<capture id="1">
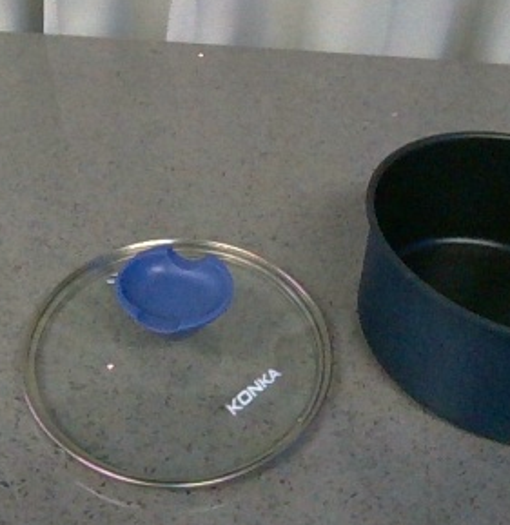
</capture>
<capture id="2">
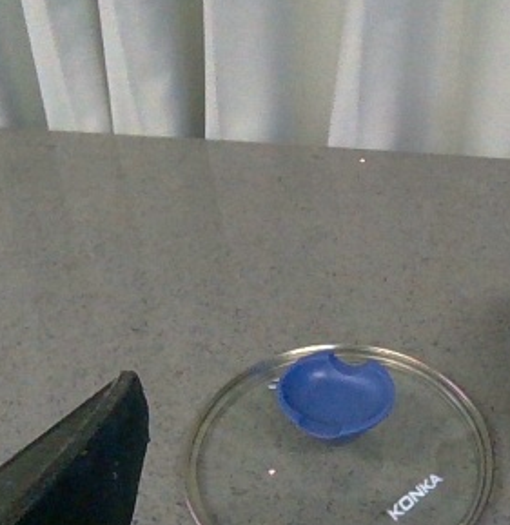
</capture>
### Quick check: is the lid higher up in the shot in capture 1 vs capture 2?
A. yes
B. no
A. yes

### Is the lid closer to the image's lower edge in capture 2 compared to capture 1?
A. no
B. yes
B. yes

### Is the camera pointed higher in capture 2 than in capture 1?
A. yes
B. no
A. yes

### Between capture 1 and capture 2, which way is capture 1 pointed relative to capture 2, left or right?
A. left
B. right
B. right

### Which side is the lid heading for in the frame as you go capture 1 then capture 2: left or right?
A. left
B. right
B. right

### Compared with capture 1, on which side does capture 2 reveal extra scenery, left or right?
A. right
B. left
B. left

